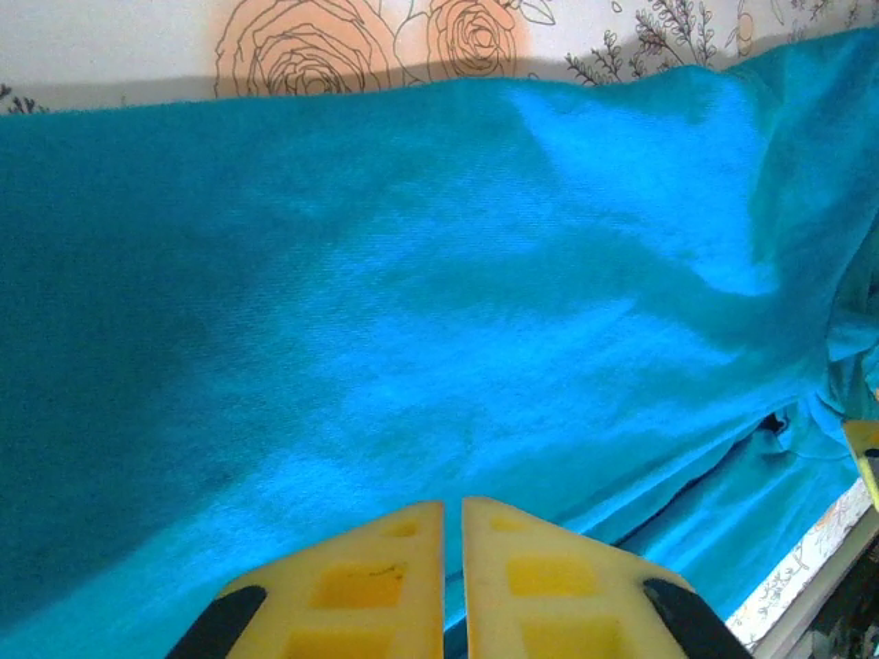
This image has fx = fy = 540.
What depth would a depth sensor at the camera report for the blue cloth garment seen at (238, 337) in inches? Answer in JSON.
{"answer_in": 3.9}

